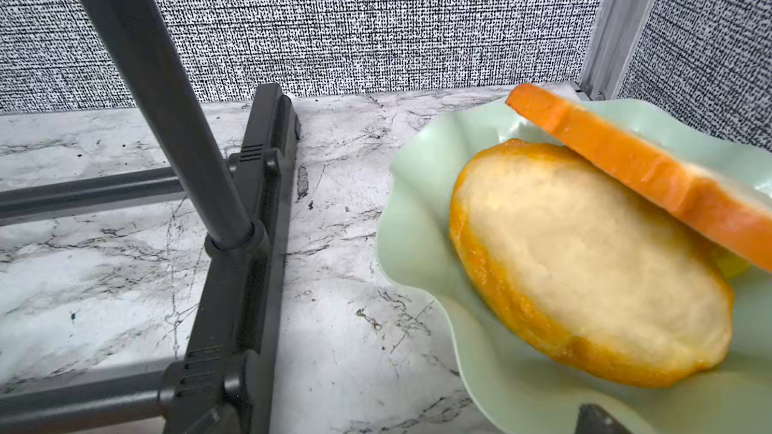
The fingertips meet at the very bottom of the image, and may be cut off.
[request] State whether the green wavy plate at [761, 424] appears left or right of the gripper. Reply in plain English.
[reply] Right!
